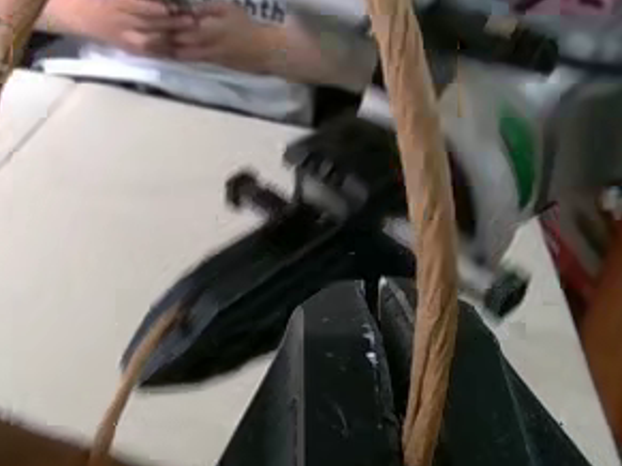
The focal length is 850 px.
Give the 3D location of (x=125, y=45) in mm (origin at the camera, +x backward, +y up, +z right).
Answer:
(-1010, 225, -224)

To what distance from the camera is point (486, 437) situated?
0.066 m

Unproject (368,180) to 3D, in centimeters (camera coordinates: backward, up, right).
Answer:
(-24.2, 1.5, 1.6)

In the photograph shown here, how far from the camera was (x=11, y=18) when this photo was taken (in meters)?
0.121

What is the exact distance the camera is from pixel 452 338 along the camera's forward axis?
6.8cm

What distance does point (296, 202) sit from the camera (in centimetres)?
25.0

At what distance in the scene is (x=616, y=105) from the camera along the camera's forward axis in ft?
0.993

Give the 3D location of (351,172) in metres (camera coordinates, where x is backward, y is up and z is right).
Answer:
(-0.242, 0.018, 0.011)

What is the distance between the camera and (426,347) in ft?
0.221

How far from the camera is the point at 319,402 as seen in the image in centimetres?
6.8

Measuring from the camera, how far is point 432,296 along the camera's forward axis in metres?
0.067

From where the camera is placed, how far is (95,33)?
3.343ft
